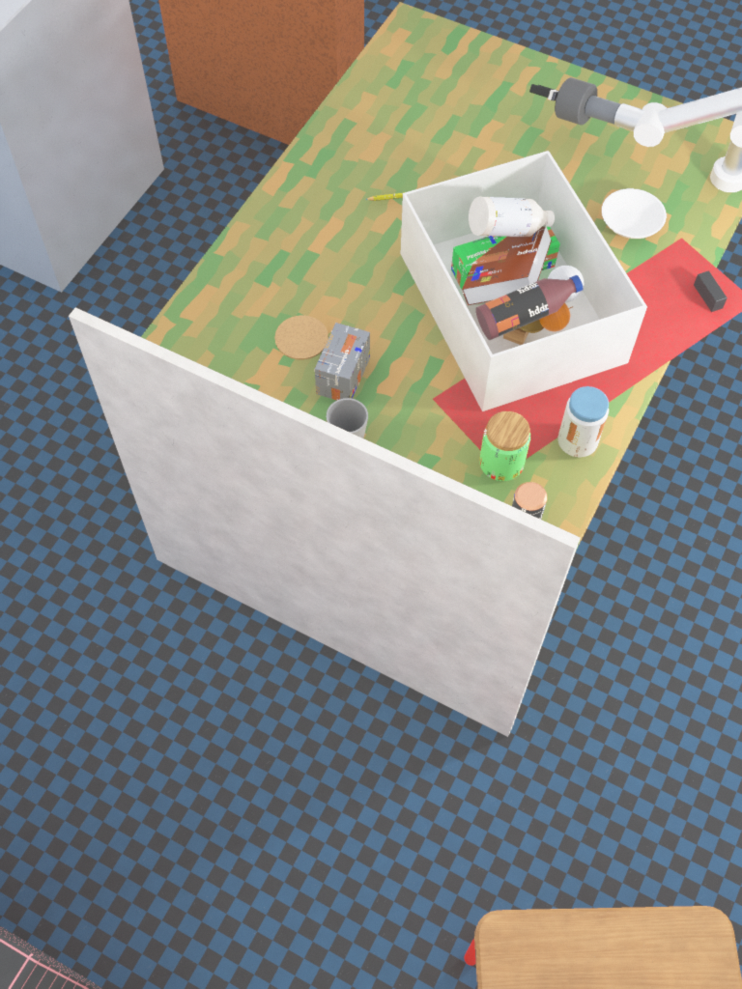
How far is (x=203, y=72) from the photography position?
3.40 metres

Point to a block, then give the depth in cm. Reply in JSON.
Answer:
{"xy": [710, 291], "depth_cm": 223.8}

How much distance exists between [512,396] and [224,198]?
156.4 cm

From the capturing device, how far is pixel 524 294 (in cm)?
204.1

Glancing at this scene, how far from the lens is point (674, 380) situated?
307.5 centimetres

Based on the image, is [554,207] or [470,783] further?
[470,783]

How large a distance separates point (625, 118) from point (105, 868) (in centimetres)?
187.4

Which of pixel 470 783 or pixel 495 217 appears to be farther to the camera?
pixel 470 783

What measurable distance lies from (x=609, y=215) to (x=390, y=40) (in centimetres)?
68.5

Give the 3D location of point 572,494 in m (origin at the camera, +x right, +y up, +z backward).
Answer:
(0.356, 0.001, -2.064)

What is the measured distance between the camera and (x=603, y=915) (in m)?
1.99

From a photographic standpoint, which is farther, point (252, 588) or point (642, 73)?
point (642, 73)

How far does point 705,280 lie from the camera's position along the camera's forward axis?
2.25m

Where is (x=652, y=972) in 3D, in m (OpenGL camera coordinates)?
(0.469, -0.796, -1.946)

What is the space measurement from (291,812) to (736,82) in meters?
2.59

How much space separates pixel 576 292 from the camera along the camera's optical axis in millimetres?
2070

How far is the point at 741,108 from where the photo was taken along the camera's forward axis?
2.21m

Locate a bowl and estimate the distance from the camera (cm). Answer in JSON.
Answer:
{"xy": [634, 213], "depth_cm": 237.3}

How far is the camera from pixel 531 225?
216.8cm
